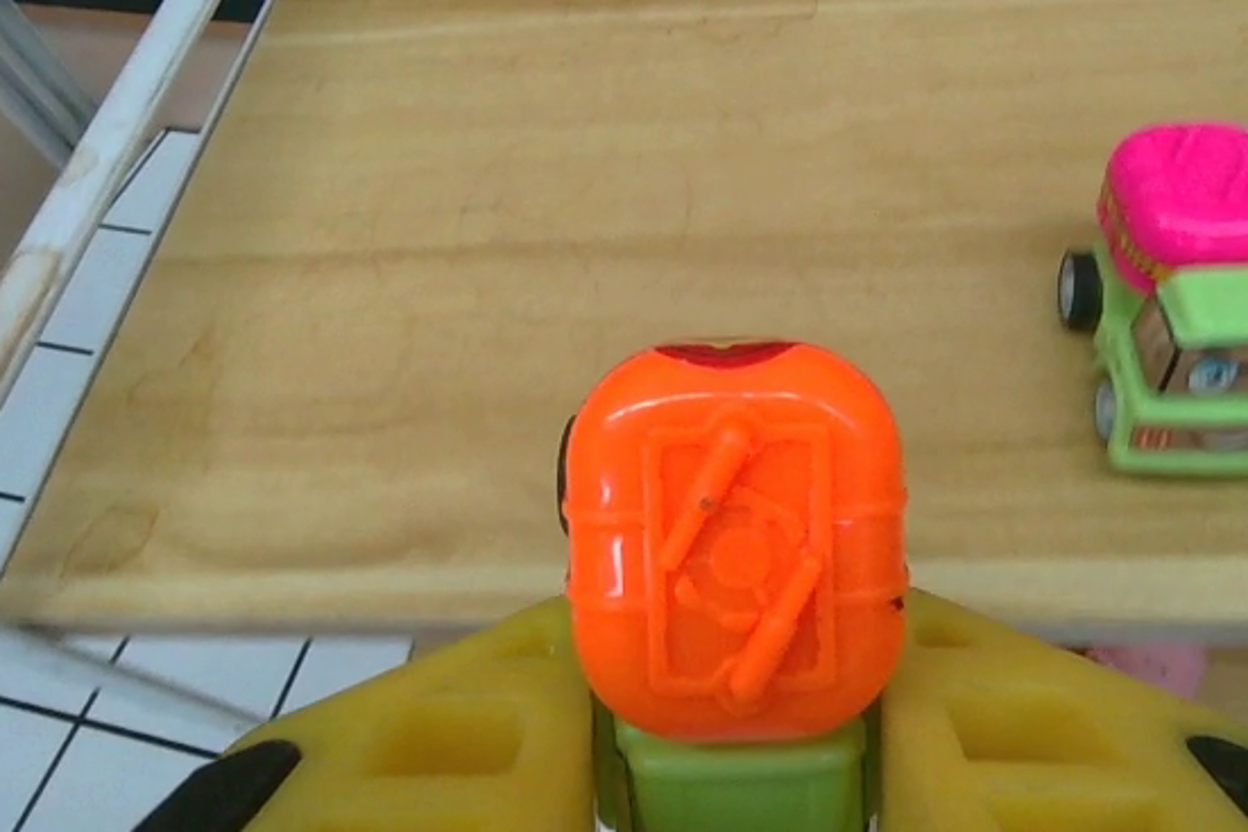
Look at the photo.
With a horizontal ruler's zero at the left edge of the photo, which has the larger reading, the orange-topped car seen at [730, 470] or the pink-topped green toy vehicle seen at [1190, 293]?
the pink-topped green toy vehicle
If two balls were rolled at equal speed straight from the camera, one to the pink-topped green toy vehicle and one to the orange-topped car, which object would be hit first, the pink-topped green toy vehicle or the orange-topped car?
the orange-topped car
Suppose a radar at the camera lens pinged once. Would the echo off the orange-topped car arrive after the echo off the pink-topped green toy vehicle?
no
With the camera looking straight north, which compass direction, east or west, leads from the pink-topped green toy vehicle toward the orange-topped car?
west
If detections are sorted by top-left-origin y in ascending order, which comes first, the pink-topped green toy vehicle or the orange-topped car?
the pink-topped green toy vehicle
